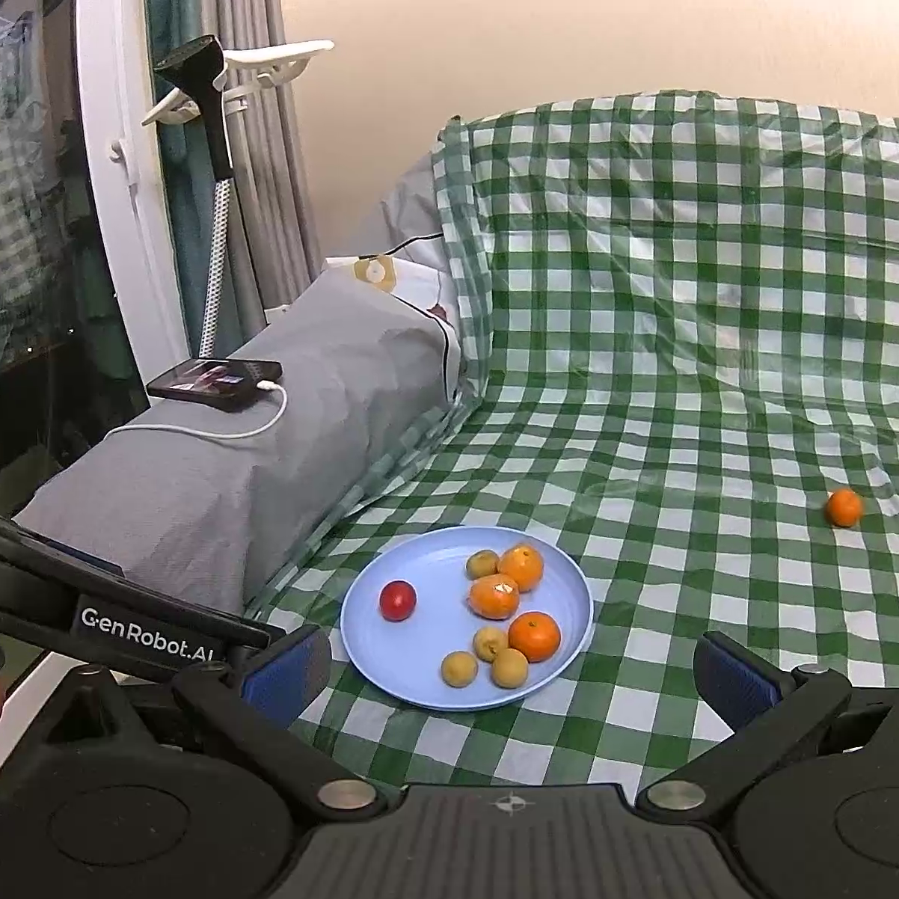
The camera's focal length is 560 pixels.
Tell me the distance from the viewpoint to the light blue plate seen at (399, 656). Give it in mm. 410 mm
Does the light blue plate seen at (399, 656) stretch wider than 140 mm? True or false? true
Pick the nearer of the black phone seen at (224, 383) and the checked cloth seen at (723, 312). the black phone
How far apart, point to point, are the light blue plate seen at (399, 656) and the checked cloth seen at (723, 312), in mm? 592 mm
